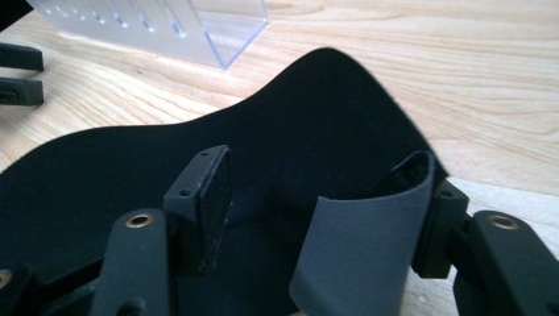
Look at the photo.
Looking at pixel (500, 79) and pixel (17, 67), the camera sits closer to pixel (500, 79).
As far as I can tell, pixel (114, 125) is 222 mm from the camera.
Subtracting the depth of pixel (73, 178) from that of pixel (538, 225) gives -73 mm.
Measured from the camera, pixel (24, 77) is 309 mm away.
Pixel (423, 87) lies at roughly 164 mm from the camera.
